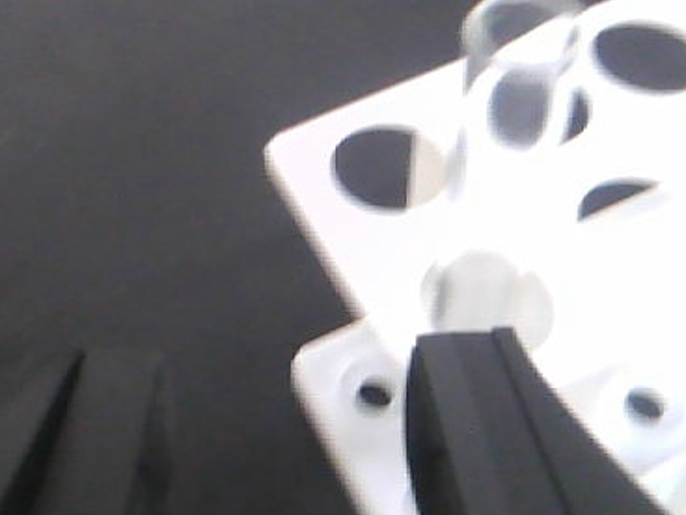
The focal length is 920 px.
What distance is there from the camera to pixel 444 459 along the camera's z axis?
0.313 ft

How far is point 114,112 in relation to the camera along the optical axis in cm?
32.2

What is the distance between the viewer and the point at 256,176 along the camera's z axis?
0.994 ft

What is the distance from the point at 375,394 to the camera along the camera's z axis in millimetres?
250

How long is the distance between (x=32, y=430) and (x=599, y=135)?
0.434ft

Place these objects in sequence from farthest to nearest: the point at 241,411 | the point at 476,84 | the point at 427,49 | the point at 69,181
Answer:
the point at 427,49
the point at 69,181
the point at 241,411
the point at 476,84

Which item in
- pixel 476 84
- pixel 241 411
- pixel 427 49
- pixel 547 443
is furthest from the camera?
pixel 427 49

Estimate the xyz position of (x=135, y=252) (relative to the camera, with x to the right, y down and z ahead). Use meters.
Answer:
(-0.065, -0.001, 0.286)

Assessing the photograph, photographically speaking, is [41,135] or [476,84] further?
[41,135]

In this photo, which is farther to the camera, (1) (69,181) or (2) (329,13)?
(2) (329,13)

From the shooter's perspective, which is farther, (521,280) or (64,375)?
(521,280)

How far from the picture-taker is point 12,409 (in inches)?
3.83

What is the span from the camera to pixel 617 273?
0.169 meters

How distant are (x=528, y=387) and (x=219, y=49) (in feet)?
0.869

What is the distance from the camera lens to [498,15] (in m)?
0.133

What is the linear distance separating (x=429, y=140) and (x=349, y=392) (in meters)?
0.088

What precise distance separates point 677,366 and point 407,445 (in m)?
0.066

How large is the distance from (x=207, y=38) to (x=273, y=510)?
7.25 inches

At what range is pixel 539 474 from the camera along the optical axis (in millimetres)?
91

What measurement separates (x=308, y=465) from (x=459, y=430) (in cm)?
15.5

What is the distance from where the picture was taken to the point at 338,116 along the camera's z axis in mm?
191

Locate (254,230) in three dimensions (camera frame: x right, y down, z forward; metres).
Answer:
(-0.028, -0.008, 0.290)

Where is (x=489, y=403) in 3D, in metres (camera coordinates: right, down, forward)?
(0.015, 0.015, 0.100)
